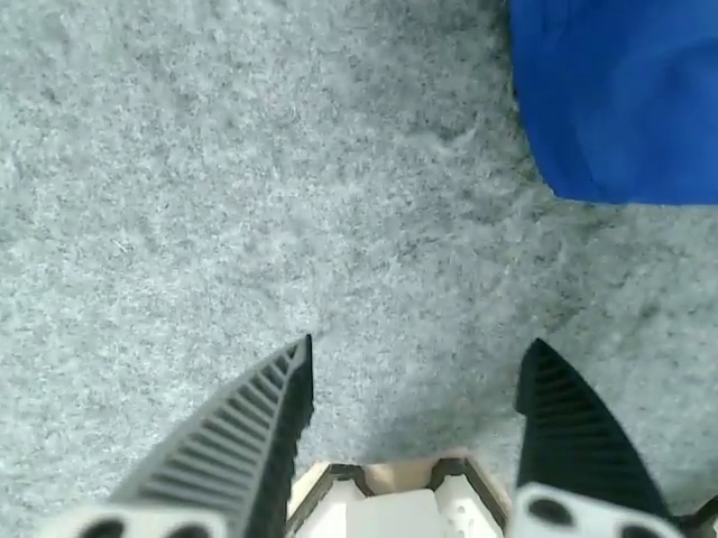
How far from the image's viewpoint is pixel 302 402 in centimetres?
11.9

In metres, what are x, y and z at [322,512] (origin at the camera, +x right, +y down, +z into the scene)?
(-0.016, 0.115, 0.242)

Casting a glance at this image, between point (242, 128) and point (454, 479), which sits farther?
point (454, 479)

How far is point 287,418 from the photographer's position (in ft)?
0.342

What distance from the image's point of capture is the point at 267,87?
0.535 feet

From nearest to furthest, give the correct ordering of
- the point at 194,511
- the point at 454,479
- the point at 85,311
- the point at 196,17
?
1. the point at 194,511
2. the point at 196,17
3. the point at 85,311
4. the point at 454,479

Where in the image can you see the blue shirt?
[616,101]

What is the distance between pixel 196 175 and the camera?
17.4 centimetres

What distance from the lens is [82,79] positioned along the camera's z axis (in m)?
0.159

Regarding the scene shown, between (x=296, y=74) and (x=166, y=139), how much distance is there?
1.91 inches

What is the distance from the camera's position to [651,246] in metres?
0.193

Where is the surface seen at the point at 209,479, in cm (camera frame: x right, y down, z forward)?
(-2.4, 3.4, 8.3)

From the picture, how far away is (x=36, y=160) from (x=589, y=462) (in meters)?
0.181

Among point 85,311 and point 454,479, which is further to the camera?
point 454,479

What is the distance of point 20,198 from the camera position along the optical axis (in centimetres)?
17.4

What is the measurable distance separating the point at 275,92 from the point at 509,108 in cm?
7.7

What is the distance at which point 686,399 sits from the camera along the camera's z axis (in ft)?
0.750

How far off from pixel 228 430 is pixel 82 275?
125 mm
